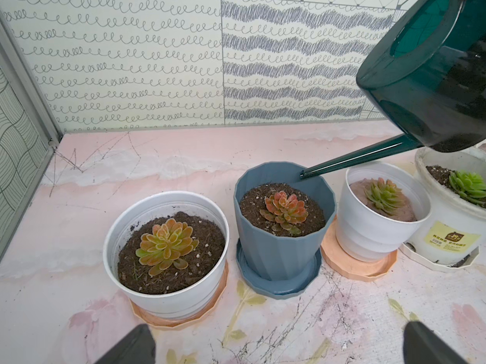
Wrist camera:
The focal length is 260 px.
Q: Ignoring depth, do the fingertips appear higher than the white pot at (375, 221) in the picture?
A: No.
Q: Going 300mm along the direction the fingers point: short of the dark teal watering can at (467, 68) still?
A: no
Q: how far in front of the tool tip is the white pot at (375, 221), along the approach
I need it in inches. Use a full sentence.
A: Only counting the approach direction, the white pot at (375, 221) is forward of the fingertip plane by 9.1in.
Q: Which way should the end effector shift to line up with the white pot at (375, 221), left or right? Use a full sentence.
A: To reach the white pot at (375, 221), the hand has to go right.
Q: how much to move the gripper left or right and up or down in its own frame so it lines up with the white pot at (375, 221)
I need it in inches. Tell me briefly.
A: Move 5.1in to the right and 4.2in down.
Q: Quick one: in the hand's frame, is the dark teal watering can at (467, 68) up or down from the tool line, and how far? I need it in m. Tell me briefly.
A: The gripper should go 0.073m up.
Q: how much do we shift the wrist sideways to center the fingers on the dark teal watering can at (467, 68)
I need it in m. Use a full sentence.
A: Seen from the wrist camera, the dark teal watering can at (467, 68) is offset from the fingertips by 0.179m to the right.
